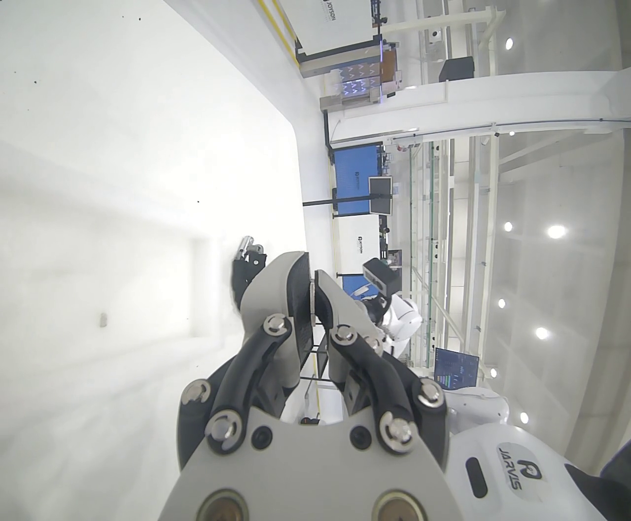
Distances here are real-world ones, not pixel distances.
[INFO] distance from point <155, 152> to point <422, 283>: 606 cm.
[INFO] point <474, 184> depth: 445 cm.
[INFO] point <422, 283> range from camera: 559 cm.
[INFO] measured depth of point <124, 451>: 21 cm.
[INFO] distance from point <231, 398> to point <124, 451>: 26 cm.
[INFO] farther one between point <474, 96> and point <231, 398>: Point <474, 96>.
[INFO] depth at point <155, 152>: 26 cm.
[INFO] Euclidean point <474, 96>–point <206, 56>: 448 cm.
